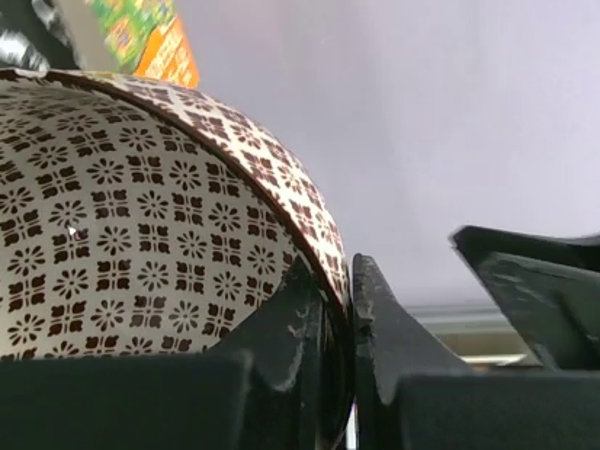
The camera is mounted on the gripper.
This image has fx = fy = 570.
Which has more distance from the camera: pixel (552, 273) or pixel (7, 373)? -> pixel (552, 273)
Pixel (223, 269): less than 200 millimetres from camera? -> Yep.
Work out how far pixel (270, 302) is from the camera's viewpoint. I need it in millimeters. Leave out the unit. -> 106
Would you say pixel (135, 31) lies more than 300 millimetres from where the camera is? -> Yep.
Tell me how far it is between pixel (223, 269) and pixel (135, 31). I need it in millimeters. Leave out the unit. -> 345
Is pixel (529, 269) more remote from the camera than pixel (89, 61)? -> Nope.
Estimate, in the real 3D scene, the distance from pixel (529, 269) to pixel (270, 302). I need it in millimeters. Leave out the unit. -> 179
